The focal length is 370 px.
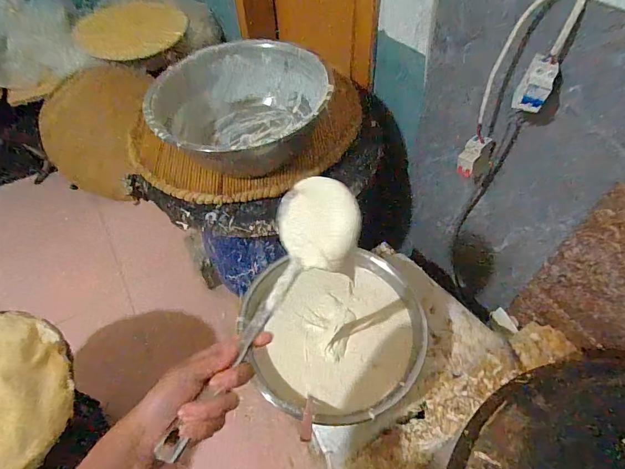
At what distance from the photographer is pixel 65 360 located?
837 millimetres

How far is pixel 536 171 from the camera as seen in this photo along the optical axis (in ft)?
2.305

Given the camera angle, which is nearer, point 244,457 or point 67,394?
point 67,394

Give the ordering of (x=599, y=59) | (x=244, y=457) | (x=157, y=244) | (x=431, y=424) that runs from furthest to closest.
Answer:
(x=157, y=244) → (x=244, y=457) → (x=431, y=424) → (x=599, y=59)

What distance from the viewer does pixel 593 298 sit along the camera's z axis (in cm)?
70.5

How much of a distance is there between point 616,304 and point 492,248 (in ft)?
0.916

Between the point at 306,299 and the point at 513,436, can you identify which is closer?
the point at 513,436

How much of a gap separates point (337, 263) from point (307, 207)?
0.270 feet

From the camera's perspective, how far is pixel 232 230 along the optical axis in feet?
2.632

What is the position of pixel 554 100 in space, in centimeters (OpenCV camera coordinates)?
(40.2, -22.2, 60.9)

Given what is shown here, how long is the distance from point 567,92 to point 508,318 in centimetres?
56.4

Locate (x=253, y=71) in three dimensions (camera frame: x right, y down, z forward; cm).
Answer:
(-15.6, -43.1, 97.3)

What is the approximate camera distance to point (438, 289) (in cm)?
88.6

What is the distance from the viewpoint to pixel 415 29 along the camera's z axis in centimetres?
81.9

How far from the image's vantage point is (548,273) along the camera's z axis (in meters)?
0.788

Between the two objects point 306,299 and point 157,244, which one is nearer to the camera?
point 306,299

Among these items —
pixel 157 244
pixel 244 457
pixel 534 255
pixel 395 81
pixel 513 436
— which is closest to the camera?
pixel 513 436

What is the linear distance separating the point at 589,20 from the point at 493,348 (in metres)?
0.617

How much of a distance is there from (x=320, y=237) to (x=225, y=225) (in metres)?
0.388

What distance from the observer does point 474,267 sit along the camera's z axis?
3.222 feet

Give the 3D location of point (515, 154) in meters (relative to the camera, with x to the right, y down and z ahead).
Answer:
(0.399, -0.156, 0.722)

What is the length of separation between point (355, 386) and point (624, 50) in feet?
2.221

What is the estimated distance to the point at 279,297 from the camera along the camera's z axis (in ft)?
1.463
